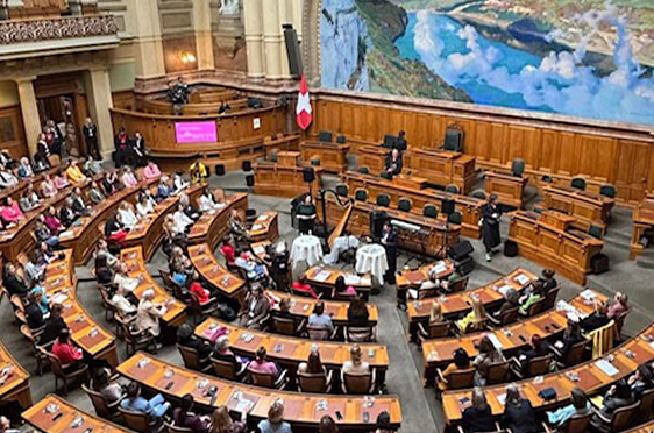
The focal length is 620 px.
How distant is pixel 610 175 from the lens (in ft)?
53.0

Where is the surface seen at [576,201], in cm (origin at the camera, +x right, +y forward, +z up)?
(600, 1464, 35)

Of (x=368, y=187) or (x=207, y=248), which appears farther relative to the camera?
(x=368, y=187)

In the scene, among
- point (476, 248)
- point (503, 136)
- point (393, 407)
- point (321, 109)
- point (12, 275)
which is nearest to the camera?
point (393, 407)

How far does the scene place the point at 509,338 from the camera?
980 centimetres

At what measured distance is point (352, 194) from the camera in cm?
1749

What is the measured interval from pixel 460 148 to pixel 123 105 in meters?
12.9

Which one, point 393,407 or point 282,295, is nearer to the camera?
point 393,407

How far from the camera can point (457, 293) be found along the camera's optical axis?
11514 mm

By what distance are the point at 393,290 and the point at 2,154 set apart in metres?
12.9

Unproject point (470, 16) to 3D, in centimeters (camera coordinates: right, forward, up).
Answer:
(426, 1796, 591)

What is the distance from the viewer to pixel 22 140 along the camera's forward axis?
839 inches

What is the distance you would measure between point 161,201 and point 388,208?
6194 millimetres

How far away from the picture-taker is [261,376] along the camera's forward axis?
29.6 ft

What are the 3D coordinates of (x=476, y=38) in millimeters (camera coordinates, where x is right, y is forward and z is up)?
(4432, 17978, 5258)

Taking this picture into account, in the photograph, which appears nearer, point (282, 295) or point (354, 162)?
point (282, 295)

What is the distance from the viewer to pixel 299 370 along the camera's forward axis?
9.03 m

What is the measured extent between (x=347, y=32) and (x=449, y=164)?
6.83 metres

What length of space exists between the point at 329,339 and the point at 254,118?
41.8ft

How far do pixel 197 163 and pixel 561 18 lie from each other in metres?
11.4

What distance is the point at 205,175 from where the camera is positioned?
19.6 m

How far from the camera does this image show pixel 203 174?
1929 cm

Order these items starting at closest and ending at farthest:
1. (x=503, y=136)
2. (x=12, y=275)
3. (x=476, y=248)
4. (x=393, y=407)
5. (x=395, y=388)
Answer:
(x=393, y=407)
(x=395, y=388)
(x=12, y=275)
(x=476, y=248)
(x=503, y=136)
